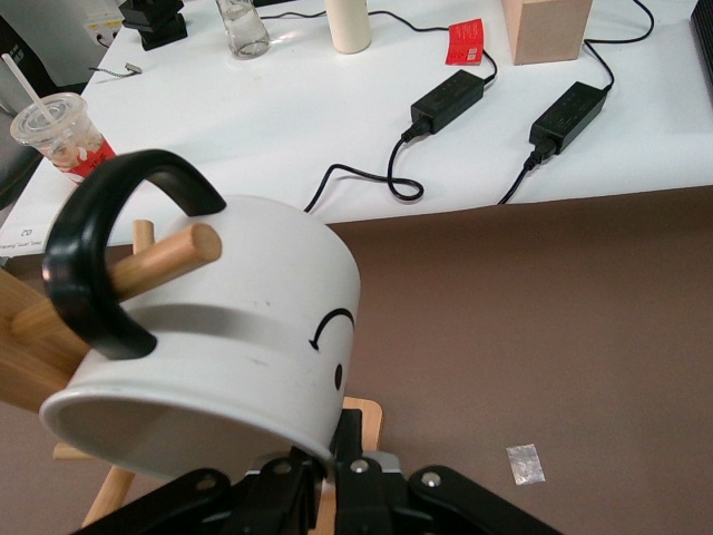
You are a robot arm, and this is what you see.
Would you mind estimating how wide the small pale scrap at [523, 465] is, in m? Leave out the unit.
0.024
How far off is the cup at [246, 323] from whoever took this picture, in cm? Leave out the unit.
11.8
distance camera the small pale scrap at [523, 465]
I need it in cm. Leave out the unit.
35.9
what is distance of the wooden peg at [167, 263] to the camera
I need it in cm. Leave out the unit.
9.5
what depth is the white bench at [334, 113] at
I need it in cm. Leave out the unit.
66.3
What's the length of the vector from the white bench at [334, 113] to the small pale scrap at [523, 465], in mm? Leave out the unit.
537
